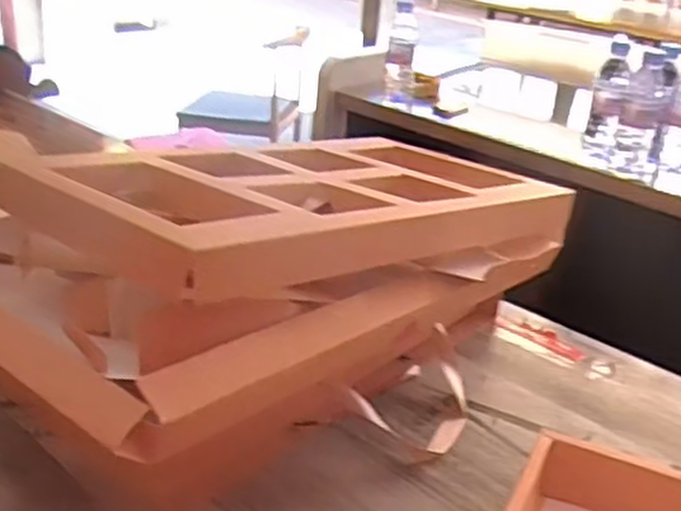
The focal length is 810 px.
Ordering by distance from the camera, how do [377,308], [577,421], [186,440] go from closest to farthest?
1. [186,440]
2. [377,308]
3. [577,421]

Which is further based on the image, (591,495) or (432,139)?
(432,139)

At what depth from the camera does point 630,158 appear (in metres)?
1.270

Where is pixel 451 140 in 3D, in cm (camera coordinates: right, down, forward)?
(20.4, -21.1, 147.8)

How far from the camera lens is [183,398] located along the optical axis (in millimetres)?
468

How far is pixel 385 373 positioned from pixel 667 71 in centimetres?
72.2

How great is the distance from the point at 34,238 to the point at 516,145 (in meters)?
0.975

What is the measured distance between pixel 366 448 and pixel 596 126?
2.521ft

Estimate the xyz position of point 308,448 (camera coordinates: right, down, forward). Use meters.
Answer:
(-0.029, 0.172, 0.720)

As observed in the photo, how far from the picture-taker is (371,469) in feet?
2.299

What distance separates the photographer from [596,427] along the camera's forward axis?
2.594 ft

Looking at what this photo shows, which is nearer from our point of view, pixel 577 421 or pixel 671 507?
pixel 671 507

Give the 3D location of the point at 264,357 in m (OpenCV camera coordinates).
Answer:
(-0.049, 0.066, 0.519)

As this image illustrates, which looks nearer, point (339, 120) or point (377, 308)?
point (377, 308)

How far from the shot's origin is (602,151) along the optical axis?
129.8 cm

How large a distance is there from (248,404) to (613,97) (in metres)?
0.953

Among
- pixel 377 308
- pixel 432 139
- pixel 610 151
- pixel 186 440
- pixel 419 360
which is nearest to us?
pixel 186 440

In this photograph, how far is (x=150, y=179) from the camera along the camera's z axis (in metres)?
0.650

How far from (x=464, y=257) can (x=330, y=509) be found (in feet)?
0.784

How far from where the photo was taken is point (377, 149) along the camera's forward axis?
89.5 centimetres

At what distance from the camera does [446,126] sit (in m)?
1.489

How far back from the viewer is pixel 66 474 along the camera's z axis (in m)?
0.687

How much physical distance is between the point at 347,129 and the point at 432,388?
2.989ft
